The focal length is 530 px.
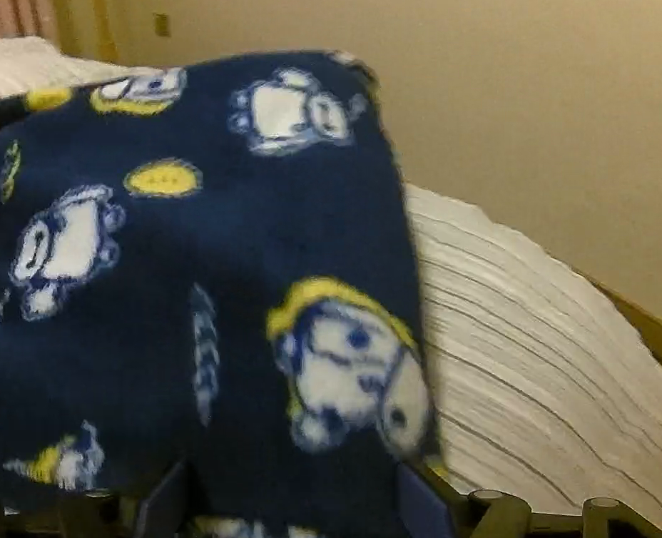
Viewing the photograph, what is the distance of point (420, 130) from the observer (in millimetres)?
1306

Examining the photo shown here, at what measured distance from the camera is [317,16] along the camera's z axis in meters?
1.34

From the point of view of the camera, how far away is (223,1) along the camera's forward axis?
1.52 m

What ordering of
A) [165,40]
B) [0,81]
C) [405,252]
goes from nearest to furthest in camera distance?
[405,252] → [0,81] → [165,40]

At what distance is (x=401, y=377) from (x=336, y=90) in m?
0.16

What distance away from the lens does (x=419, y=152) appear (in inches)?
52.73

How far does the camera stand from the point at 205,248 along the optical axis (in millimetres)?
192

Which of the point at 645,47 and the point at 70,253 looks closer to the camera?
the point at 70,253

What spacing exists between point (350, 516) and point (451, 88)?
1.19m

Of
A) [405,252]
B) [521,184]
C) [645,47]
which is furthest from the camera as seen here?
[521,184]

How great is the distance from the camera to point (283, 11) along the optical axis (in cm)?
140.3

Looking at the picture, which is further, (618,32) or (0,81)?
(618,32)

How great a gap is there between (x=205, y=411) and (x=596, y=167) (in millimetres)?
1097

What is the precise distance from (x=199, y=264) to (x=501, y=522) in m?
0.14

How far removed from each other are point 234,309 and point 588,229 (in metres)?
1.12

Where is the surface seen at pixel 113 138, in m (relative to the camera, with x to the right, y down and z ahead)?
(-0.106, -0.068, 0.245)

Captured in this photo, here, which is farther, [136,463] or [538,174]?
[538,174]

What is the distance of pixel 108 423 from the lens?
0.15 m

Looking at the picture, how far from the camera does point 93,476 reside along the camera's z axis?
150 mm

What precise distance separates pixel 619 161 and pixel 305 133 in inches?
38.61

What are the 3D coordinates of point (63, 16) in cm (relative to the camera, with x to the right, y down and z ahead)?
(-95.8, -99.3, 166.4)

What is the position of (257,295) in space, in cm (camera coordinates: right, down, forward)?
(-2.5, 0.9, 18.0)

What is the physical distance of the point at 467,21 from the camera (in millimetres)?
1080
